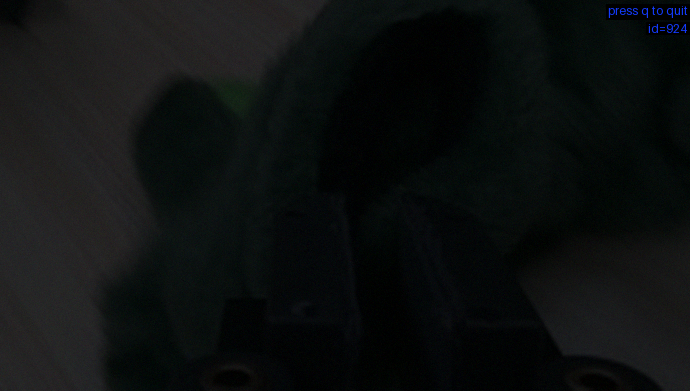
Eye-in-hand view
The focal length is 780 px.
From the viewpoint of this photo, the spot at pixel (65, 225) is 20.7 cm away.
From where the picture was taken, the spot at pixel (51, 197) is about 21.4 cm away.
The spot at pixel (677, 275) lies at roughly 18.3 cm from the camera.
